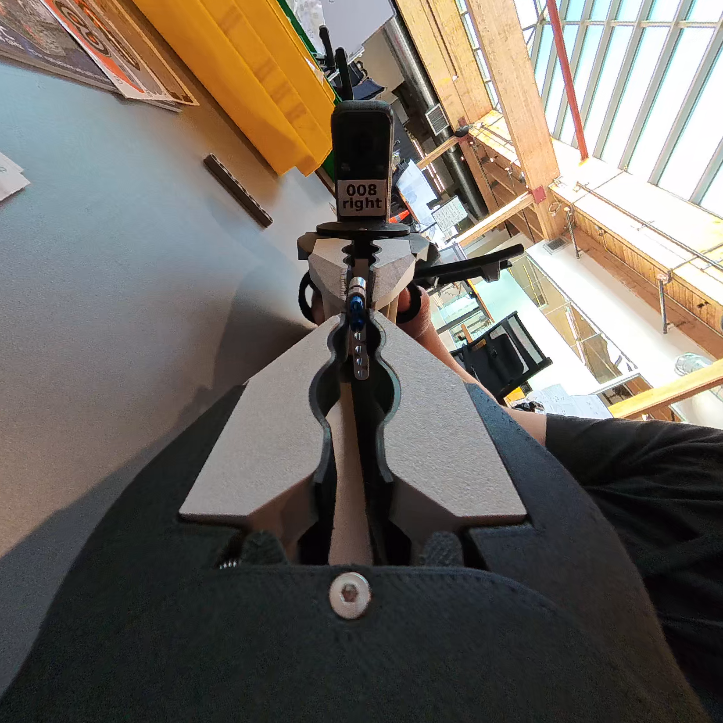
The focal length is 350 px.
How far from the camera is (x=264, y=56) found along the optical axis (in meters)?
0.345

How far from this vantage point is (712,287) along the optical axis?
4264 mm

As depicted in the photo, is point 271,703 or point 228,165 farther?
point 228,165

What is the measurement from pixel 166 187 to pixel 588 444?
473mm

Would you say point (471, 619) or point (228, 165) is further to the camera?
point (228, 165)

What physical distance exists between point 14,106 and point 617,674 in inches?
10.26

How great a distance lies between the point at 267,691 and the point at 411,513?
0.116 ft

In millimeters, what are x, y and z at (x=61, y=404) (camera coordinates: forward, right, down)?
(113, -96, 13)

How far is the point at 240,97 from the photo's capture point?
0.370 m

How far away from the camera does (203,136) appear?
1.002ft

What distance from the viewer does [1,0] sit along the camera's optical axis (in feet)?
0.560

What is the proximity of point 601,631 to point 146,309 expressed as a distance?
0.182 metres

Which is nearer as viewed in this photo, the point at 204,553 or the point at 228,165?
the point at 204,553

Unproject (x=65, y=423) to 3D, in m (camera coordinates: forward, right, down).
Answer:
(0.111, -0.093, 0.019)

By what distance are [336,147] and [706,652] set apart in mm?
448

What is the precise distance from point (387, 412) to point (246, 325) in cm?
14.2

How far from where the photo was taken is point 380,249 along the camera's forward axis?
217 mm

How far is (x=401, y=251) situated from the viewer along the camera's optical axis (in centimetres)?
21.1

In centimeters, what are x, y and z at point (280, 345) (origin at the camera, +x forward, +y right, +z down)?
(24.5, -5.7, -1.3)

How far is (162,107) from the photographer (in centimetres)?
26.5

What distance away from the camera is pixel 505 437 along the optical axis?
80mm
